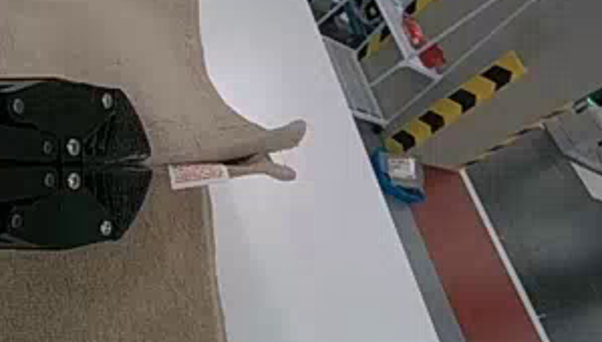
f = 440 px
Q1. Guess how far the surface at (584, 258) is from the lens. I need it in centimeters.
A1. 394.4

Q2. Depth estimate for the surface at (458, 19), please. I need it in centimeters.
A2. 225.1

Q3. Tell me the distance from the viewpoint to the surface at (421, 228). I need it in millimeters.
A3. 2306

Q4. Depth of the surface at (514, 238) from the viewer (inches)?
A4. 121.2

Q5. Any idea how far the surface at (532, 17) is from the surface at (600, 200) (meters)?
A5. 4.993

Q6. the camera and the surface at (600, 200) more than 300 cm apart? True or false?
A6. true

